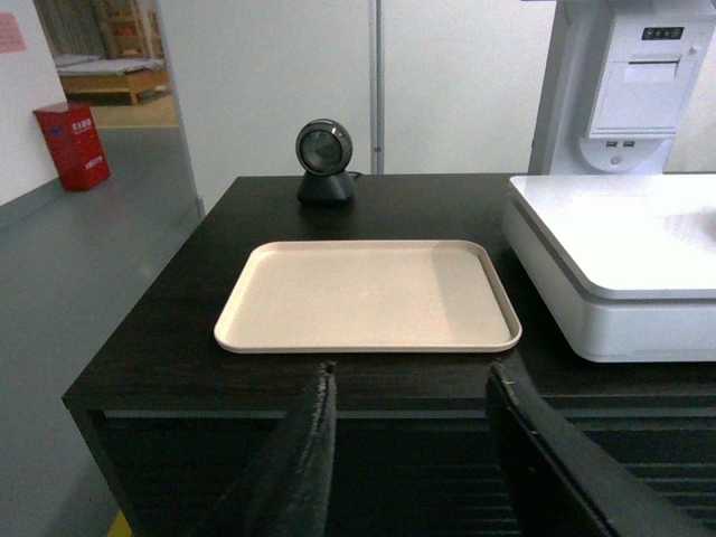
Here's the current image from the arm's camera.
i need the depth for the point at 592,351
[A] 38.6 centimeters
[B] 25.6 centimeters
[A] 38.6 centimeters
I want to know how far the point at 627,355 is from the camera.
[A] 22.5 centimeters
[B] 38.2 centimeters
[B] 38.2 centimeters
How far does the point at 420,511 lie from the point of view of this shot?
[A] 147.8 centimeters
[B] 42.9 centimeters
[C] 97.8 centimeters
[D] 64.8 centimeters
[B] 42.9 centimeters
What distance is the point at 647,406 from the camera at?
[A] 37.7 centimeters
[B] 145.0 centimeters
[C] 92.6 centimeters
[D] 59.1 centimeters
[A] 37.7 centimeters
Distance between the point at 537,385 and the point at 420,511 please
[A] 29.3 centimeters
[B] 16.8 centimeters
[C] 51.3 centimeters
[B] 16.8 centimeters
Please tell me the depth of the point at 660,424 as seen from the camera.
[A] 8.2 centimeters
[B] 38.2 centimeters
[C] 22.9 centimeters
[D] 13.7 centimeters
[B] 38.2 centimeters
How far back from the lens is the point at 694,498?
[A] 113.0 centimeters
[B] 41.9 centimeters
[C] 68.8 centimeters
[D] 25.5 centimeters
[B] 41.9 centimeters
